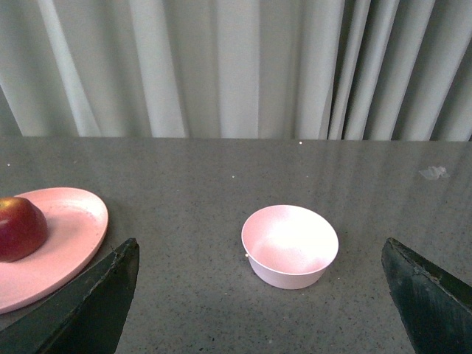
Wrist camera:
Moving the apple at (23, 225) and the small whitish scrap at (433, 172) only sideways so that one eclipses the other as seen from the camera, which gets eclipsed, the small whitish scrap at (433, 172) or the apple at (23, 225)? The small whitish scrap.
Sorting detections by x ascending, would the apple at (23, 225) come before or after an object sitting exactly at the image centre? Before.
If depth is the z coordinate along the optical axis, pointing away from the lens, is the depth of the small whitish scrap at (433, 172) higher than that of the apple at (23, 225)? Yes.
